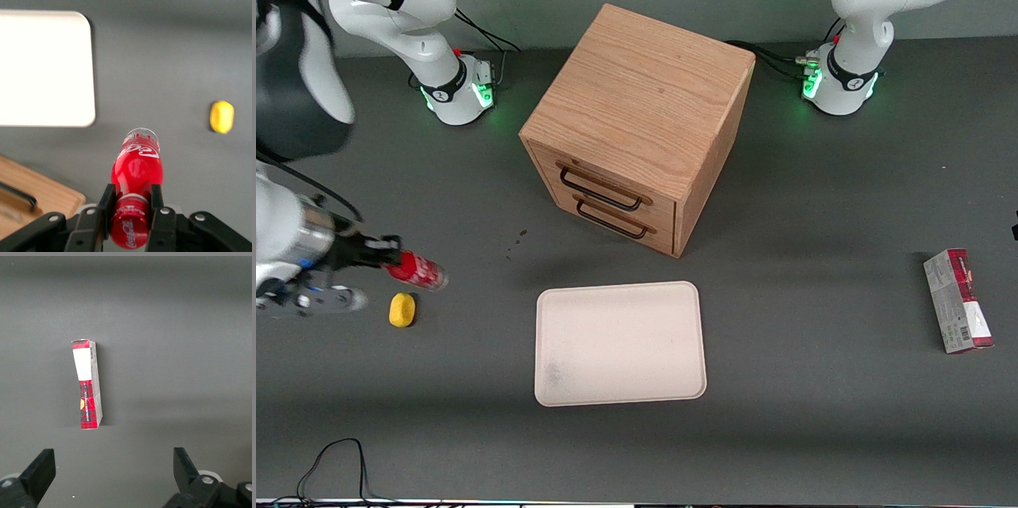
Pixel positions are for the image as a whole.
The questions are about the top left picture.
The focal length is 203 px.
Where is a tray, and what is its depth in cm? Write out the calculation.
Pixel: (31, 68)
Opposite edges: (34, 11), (34, 126)
Size in the image = 126 − 11 = 115 px
Real size ≈ 27.5 cm
Depth = focal length × real size ÷ size in the image = 203 × 27.5 ÷ 115 = 48.5 cm
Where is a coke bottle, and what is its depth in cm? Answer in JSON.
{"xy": [136, 167], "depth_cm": 16.9}
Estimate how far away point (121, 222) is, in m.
0.120
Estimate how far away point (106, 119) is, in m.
0.530
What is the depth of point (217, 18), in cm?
46.3
